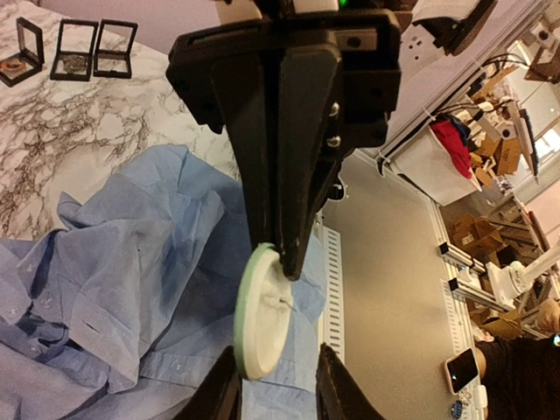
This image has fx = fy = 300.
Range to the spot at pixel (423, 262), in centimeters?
Approx. 62.8 centimeters
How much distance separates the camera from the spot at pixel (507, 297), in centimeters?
Approx. 71.9 centimeters
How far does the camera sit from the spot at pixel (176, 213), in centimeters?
Approx. 32.1 centimeters
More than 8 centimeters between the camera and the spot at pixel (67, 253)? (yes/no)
Yes
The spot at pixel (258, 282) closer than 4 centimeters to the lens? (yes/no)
No
